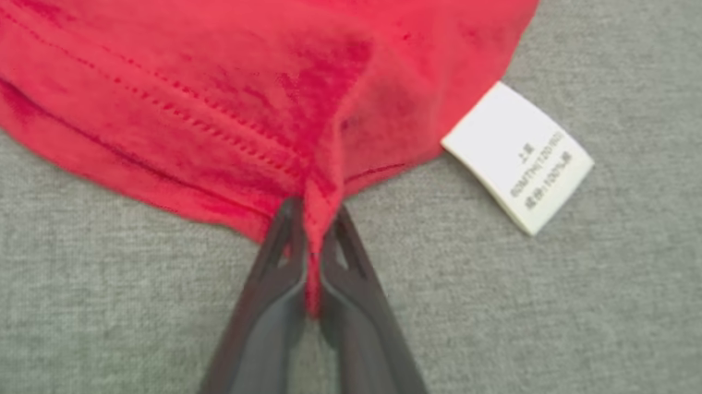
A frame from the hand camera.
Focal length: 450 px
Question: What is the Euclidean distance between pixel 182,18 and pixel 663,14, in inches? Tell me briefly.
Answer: As the crow flies, pixel 182,18 to pixel 663,14 is 6.0 inches.

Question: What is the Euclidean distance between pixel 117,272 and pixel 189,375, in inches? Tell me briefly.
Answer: As the crow flies, pixel 117,272 to pixel 189,375 is 1.0 inches.

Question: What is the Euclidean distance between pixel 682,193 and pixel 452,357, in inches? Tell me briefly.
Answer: As the crow flies, pixel 682,193 to pixel 452,357 is 3.3 inches.

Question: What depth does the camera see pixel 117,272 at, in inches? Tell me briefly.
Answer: The depth of pixel 117,272 is 3.4 inches.

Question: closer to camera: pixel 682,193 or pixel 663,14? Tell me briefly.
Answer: Of pixel 663,14 and pixel 682,193, the one nearer the lens is pixel 682,193.

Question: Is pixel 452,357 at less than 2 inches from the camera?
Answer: no

